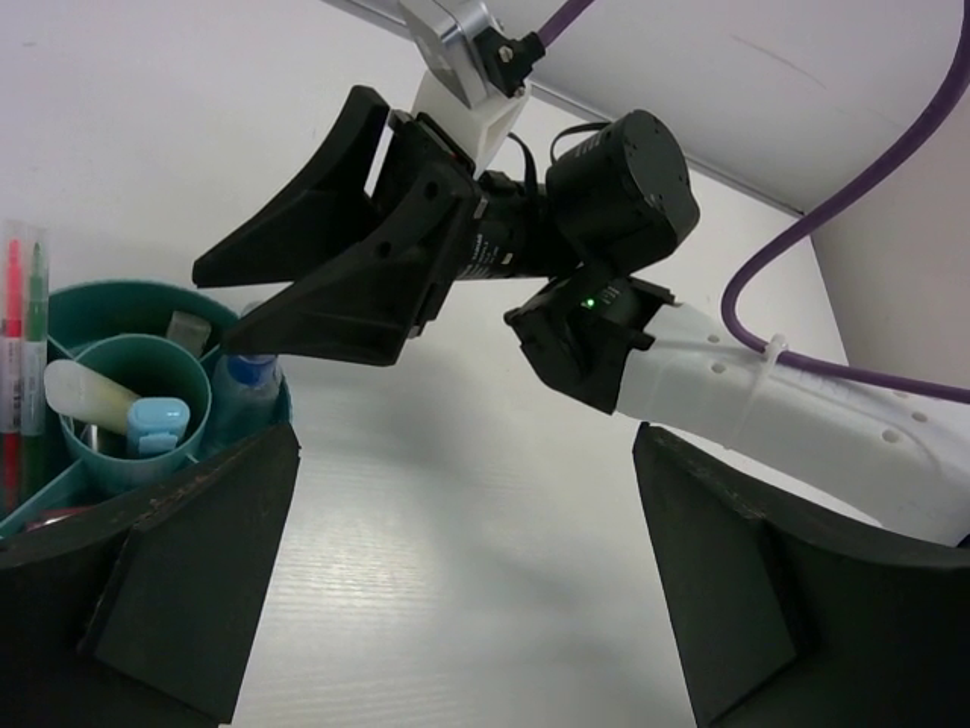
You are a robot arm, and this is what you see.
How much reach is still needed along the approach axis to get level with the blue cap located at (156, 417) (metres)?
Answer:
0.069
Along the line the hand is pointing, how far ahead of the fingertips does the round teal cup lie (metres)?
Answer:
0.109
Q: lateral offset of the blue cap located at (156, 417) from the end effector's fingertips. Give it in metres.
Answer:
0.140 left
What left-right shift would put the TCP in line with the round teal cup (metres)?
Answer:
0.163 left
